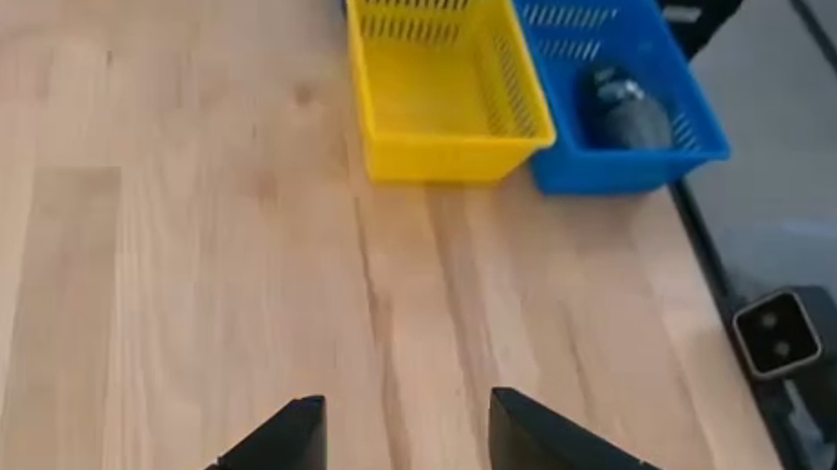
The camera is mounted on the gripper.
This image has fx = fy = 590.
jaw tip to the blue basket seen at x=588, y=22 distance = 16.9 inches
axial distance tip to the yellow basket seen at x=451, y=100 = 13.5 inches
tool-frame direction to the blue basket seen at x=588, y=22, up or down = up
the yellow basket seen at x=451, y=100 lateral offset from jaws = 2.4 inches right
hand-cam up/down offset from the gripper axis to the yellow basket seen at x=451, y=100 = 2.0 inches up
